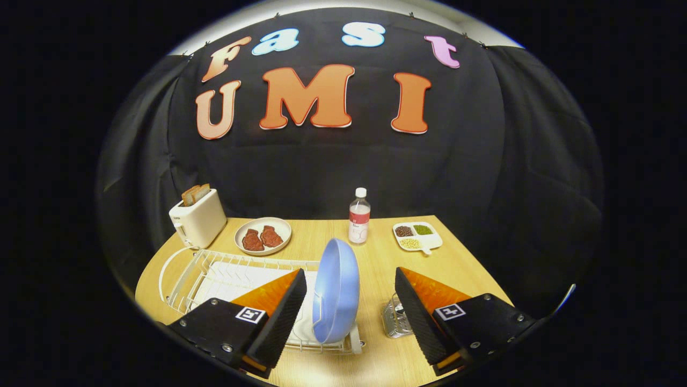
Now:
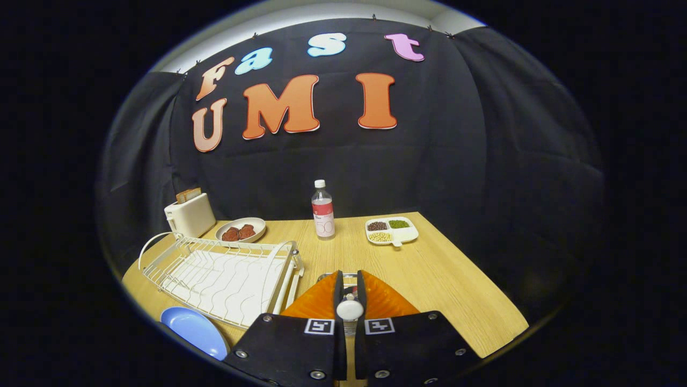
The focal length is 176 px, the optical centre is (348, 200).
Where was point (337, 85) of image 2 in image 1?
[372, 81]
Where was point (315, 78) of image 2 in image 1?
[351, 70]
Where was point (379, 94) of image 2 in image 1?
[415, 97]
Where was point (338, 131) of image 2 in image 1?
[368, 130]
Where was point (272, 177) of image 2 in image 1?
[292, 173]
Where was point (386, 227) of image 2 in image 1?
[412, 232]
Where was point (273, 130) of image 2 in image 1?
[298, 122]
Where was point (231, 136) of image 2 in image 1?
[244, 124]
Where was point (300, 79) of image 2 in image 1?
[333, 68]
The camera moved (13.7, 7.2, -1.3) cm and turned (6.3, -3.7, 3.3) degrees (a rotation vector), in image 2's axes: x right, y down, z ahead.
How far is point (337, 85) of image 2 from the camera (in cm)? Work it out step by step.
In image 1: (372, 81)
Lens distortion: too large to triangulate
Depth ≈ 53.7 cm
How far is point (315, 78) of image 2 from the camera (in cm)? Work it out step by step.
In image 1: (351, 70)
Lens distortion: too large to triangulate
Depth ≈ 52.1 cm
